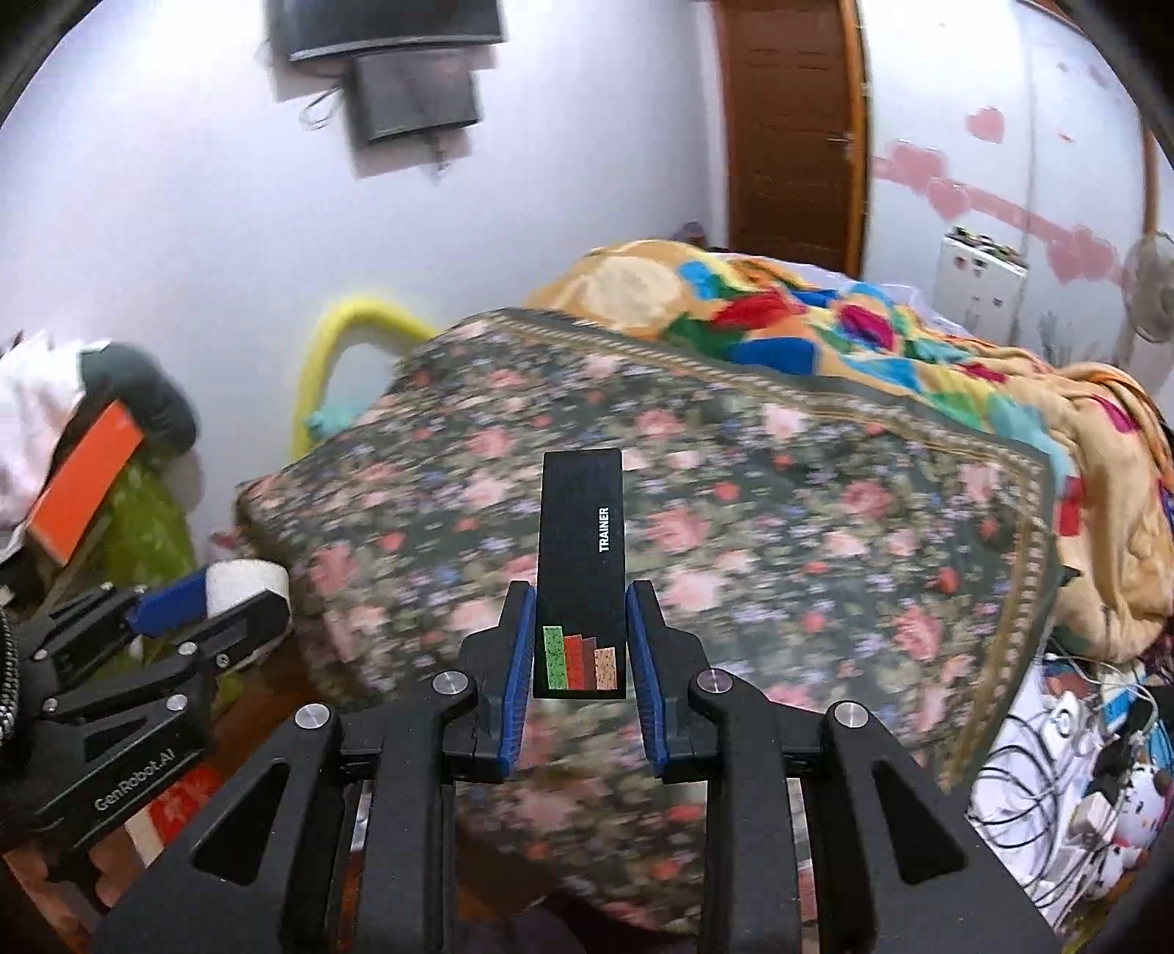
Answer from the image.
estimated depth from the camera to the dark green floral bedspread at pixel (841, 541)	16 in
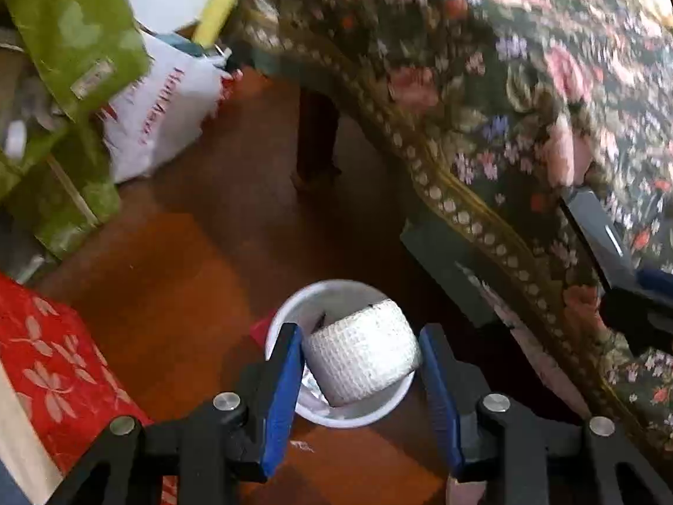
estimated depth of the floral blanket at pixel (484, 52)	10 in
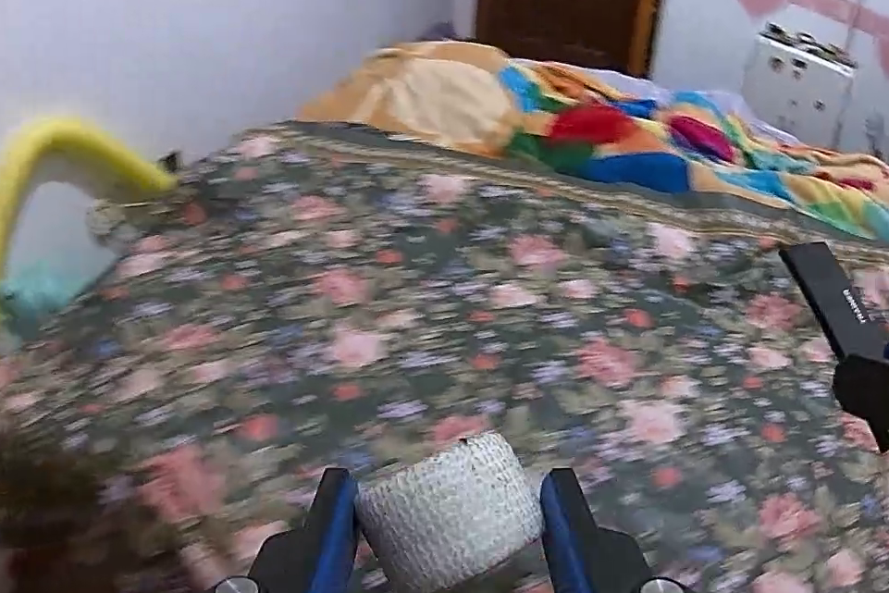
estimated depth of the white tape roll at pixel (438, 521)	4 in
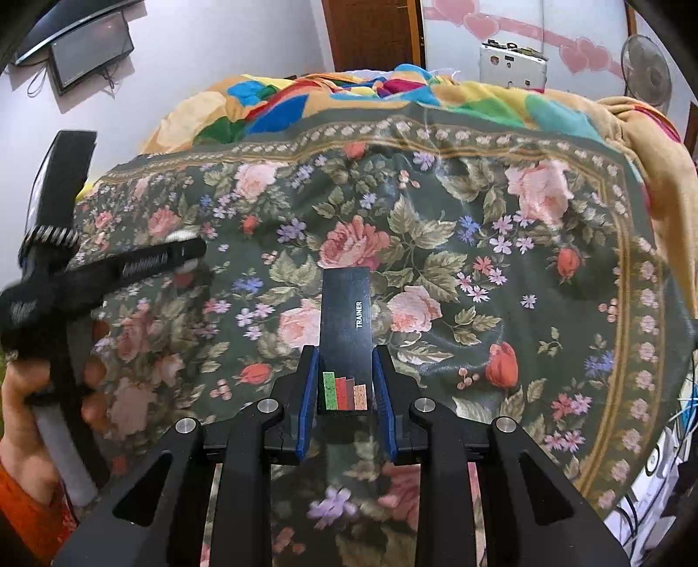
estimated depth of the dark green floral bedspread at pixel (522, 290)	6 in
